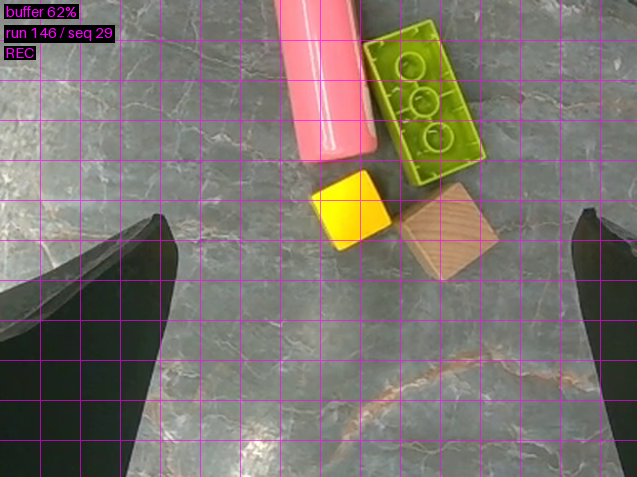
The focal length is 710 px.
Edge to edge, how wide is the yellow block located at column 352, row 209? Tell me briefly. 3 centimetres or so.
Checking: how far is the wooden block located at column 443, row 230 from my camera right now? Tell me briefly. That's 29 centimetres.
